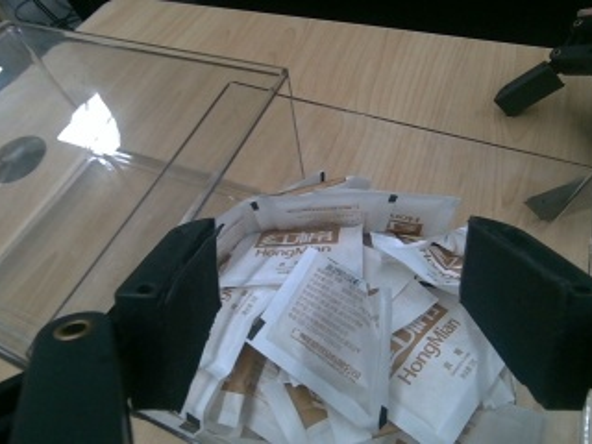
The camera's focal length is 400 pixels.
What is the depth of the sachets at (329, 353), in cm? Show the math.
Actual size: about 4.3 cm
Opposite edges: (307, 386), (371, 293)
Apparent size = sqrt((371 - 307)^2 + (386 - 293)^2) = 113 px
Distance = focal length * actual size / apparent size = 400 * 4.3 / 113 = 15.2 cm
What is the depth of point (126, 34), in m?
0.419
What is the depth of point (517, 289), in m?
0.083
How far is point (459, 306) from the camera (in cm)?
17.0
